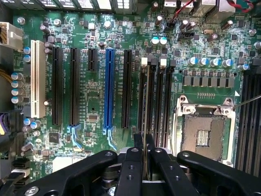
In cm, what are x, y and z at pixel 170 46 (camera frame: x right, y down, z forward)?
(4.7, -6.3, 18.9)

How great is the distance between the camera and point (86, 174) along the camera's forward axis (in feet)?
0.30

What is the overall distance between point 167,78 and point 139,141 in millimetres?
85

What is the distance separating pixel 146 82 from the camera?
0.619 feet

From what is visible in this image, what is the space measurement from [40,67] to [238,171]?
19.9 centimetres

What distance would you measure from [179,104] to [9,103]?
0.662 feet

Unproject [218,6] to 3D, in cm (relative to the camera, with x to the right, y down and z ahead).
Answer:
(8.8, -9.4, 15.9)

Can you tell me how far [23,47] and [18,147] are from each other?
11.7 cm

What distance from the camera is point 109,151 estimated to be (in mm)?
113

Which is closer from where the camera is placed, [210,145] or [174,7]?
[174,7]

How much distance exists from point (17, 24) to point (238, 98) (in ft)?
0.91

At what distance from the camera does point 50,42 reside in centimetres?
18.6

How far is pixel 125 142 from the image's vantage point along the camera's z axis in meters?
0.20

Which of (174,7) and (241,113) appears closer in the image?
(174,7)

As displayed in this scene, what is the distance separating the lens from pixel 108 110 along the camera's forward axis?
7.37 inches

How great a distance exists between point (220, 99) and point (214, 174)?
128 millimetres

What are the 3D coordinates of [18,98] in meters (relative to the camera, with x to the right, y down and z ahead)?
(-0.130, -0.002, 0.186)

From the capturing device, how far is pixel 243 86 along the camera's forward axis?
0.629 feet

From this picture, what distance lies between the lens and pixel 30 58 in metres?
0.18

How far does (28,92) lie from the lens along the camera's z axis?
19.1 centimetres
